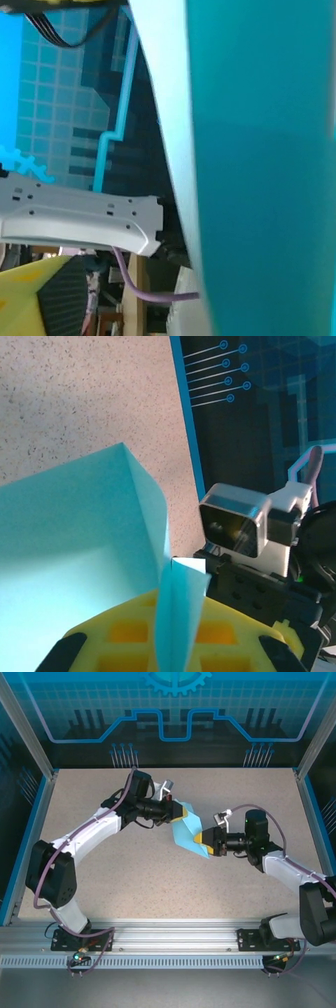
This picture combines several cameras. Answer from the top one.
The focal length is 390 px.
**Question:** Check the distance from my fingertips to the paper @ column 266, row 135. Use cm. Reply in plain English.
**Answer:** Right now, the paper @ column 266, row 135 is 4.9 cm from the gripper tips.

